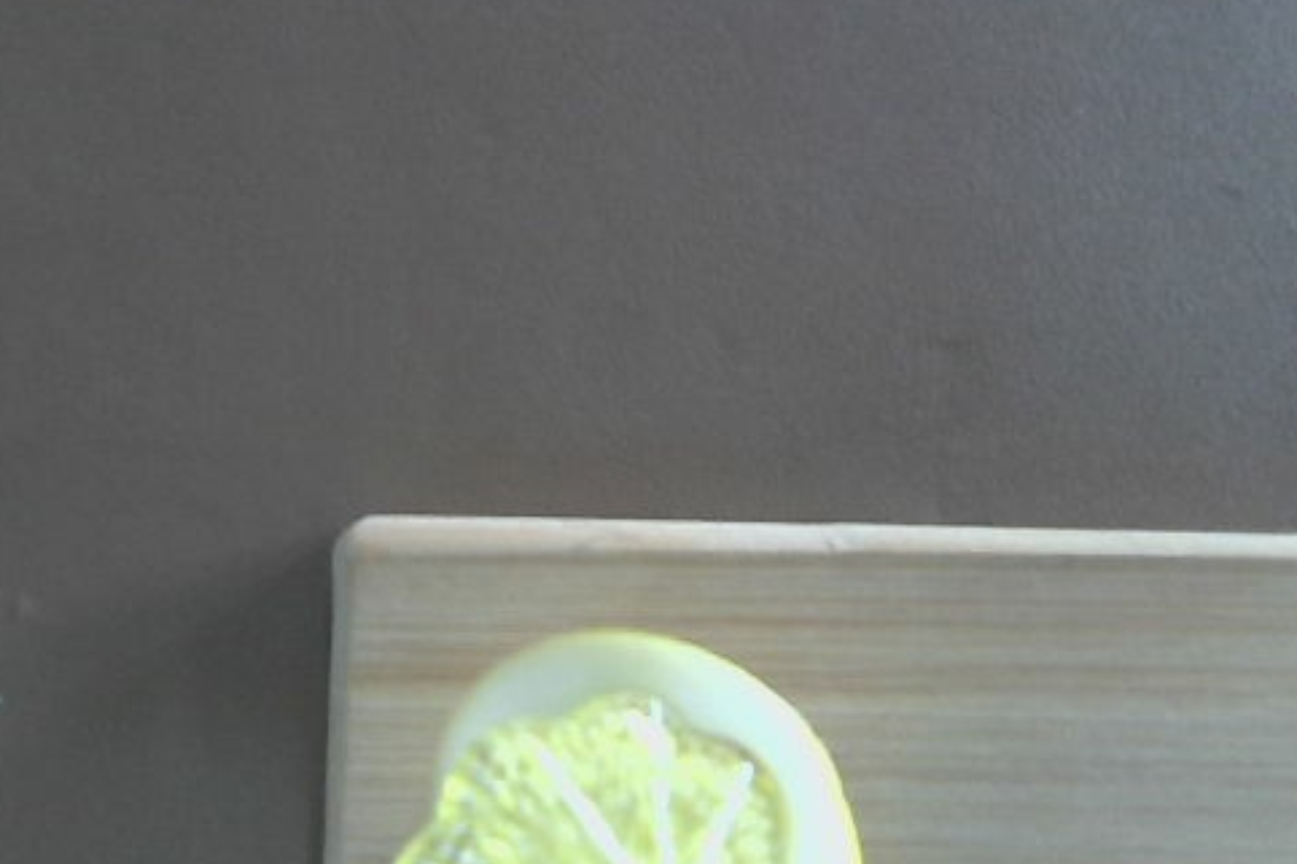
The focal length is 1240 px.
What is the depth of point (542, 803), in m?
0.13
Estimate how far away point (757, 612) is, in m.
0.16
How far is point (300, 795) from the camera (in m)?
0.18
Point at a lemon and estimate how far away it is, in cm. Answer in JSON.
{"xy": [636, 803], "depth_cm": 13.2}
